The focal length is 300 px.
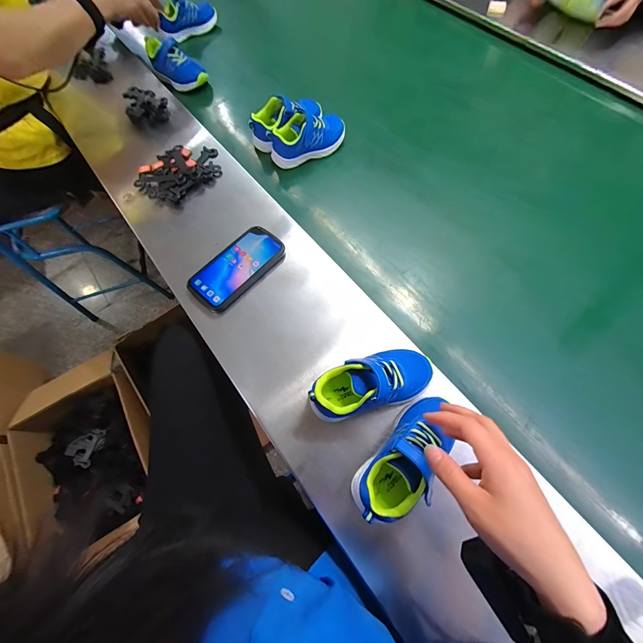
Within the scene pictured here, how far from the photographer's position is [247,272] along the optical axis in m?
0.477

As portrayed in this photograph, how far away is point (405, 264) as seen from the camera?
1.710ft

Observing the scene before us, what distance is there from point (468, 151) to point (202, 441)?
75.1cm

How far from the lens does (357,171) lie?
2.040ft

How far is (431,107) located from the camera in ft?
2.370

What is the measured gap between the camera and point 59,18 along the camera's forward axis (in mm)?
583

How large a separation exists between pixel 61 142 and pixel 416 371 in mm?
976

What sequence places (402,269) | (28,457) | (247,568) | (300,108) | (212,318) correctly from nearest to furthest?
1. (247,568)
2. (212,318)
3. (402,269)
4. (300,108)
5. (28,457)

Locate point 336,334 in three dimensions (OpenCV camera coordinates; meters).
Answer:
(0.023, 0.020, 0.470)

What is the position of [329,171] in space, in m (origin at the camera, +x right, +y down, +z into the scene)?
(0.016, -0.315, 0.624)

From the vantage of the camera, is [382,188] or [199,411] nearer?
[199,411]

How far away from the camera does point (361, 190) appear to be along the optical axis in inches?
23.84

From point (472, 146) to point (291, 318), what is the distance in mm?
539

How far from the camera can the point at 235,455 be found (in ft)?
1.559

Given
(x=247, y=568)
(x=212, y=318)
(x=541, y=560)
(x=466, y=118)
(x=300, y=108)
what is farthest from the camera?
(x=466, y=118)

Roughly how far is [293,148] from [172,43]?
16.10 inches

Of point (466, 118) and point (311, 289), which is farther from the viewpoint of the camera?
point (466, 118)

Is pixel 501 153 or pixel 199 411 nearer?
pixel 199 411

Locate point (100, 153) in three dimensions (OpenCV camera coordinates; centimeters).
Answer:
(-57.2, -43.7, 76.9)

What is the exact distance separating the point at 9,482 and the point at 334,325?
107.7 cm

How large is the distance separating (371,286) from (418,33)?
2.728ft

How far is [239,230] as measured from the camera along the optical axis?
51.8 centimetres

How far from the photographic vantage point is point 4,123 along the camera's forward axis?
673 mm
